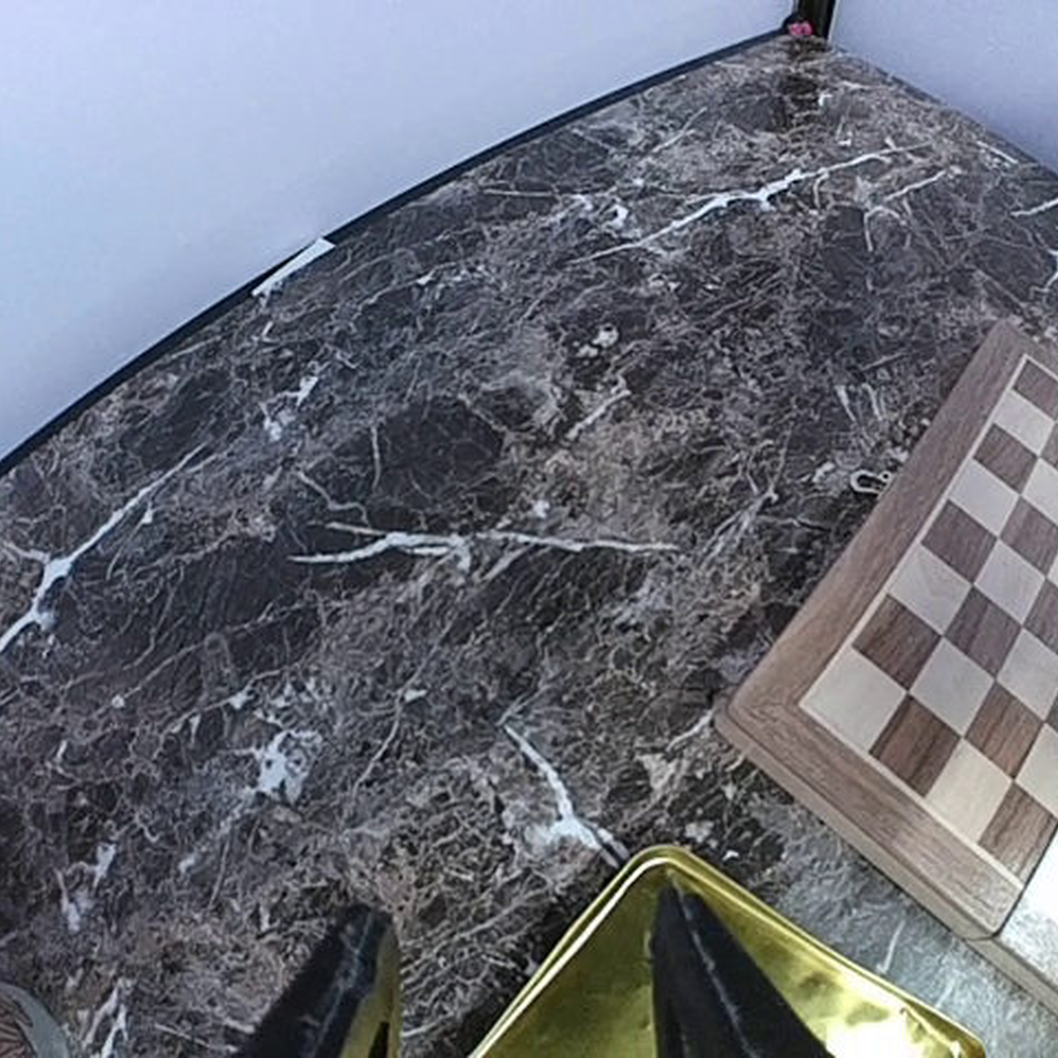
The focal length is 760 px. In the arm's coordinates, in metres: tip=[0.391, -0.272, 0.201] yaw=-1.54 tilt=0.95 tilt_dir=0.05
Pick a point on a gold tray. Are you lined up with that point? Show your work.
Gold tray: at (583, 1003)
Spot straight below the gripper: (535, 933)
Gap right in the picture ≈ 0.017 m
Gap up in the picture ≈ -0.028 m
Picture right, in the arm's axes = (cos(yaw), sin(yaw)) = (cos(-1.54), sin(-1.54)) = (0.031, -1.000)
Picture up, in the arm's axes = (-sin(yaw), cos(yaw)) = (1.000, 0.031)
Move = gap right × picture right + gap up × picture up = 0.017 × (0.031, -1.000) + (-0.028) × (1.000, 0.031) = (-0.027, -0.018) m
Target = tip + move = (0.391, -0.272) + (-0.027, -0.018) = (0.364, -0.290) m
Distance to move = √((-0.027)² + (-0.018)²) = 0.032 m
Lined up (within 0.02 m)? 0.032 ≥ 0.02, so no
